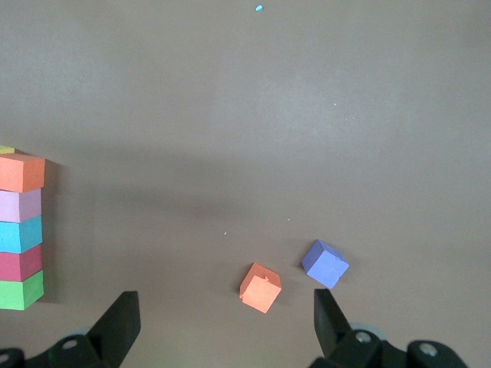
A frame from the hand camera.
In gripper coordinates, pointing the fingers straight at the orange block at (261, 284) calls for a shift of 0.042 m to the right and 0.172 m down.
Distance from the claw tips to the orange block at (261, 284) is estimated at 0.419 m.
